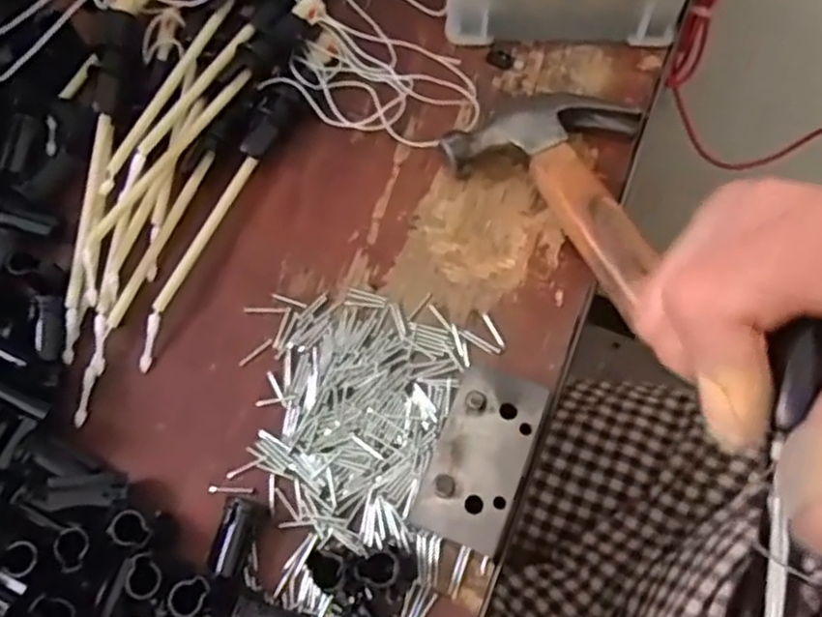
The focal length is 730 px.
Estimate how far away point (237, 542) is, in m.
0.335
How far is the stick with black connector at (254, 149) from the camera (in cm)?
39.8
